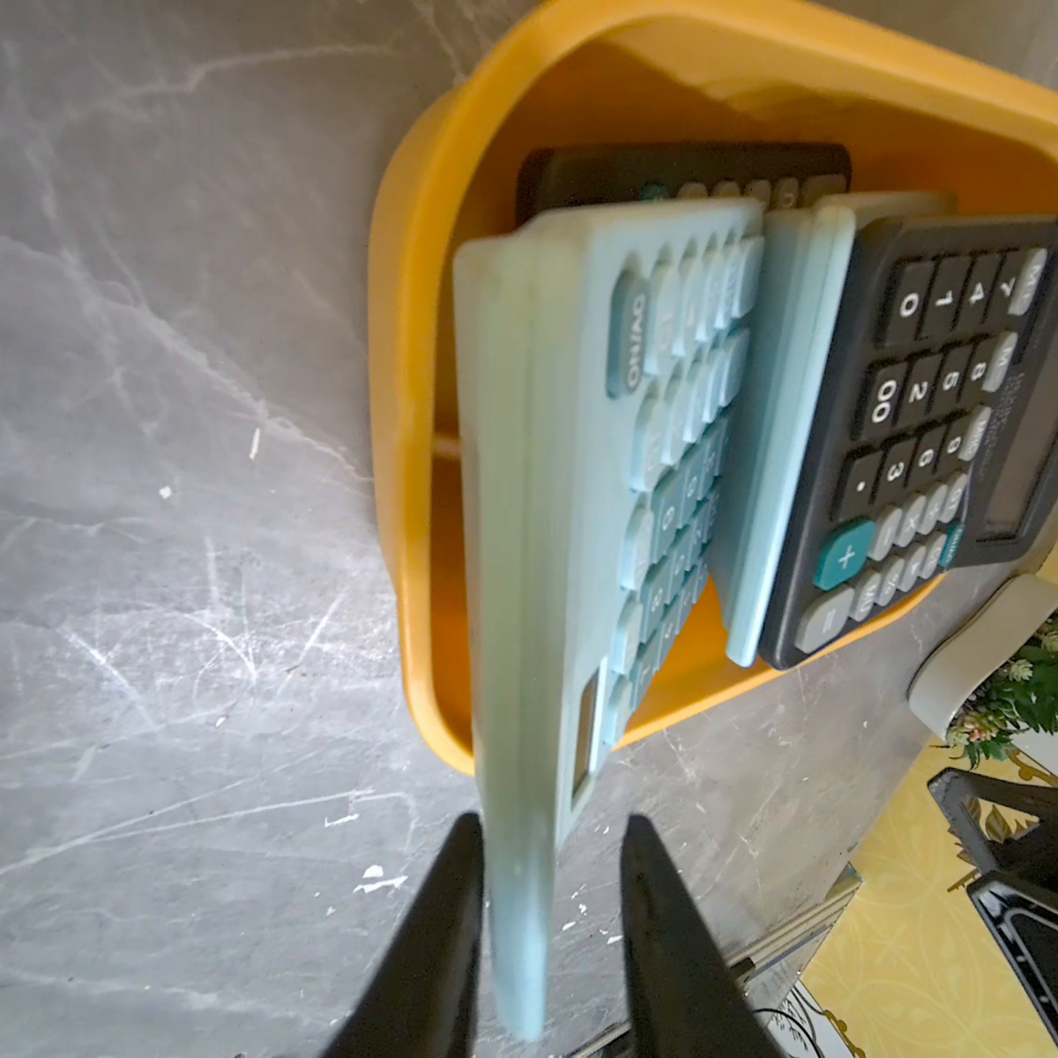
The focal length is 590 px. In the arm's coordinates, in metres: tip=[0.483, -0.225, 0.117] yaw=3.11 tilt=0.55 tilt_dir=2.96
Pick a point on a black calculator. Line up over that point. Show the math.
Black calculator: at (989, 310)
Going straight down, the gripper lands at: (445, 679)
Offset right in the image ≈ 0.158 m
Offset up in the image ≈ 0.054 m
Image right, in the arm's axes = (cos(yaw), sin(yaw)) = (cos(3.11), sin(3.11)) = (-1.000, 0.032)
Image up, in the arm's axes = (-sin(yaw), cos(yaw)) = (-0.032, -1.000)
Move = offset right × image right + offset up × image up = 0.158 × (-1.000, 0.032) + 0.054 × (-0.032, -1.000) = (-0.160, -0.049) m
New position = tip + move = (0.483, -0.225) + (-0.160, -0.049) = (0.323, -0.274) m
Distance to move = √((-0.160)² + (-0.049)²) = 0.167 m
Already lined up (within 0.02 m)? 0.167 ≥ 0.02, so no
